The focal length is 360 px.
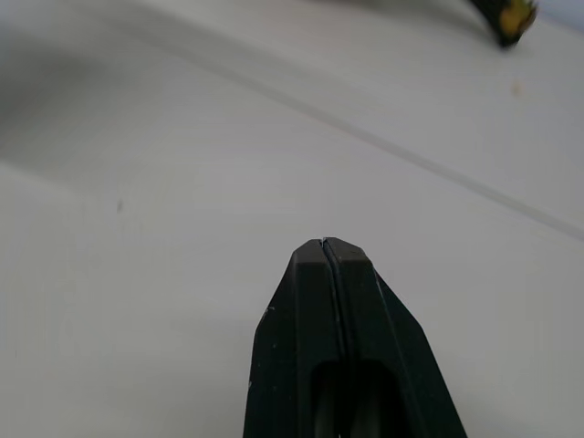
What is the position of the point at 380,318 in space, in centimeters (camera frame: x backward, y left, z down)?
(-6.3, -1.6, 1.8)

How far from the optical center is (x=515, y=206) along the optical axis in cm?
21.6

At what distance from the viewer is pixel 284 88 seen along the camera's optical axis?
24.3 cm

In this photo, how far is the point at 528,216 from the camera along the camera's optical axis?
21.4 centimetres

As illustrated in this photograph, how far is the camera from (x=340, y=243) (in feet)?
0.292

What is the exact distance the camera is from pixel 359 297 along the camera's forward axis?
6.7 centimetres

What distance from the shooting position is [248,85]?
0.240 meters

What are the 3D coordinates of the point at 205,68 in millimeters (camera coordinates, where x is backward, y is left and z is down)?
(-244, 56, -102)

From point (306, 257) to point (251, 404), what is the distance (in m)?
0.033

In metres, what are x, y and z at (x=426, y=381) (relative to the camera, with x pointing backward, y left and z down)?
(-0.058, -0.022, 0.027)

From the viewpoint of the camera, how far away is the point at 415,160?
224 mm

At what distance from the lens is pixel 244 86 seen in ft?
0.785

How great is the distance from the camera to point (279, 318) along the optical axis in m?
0.068
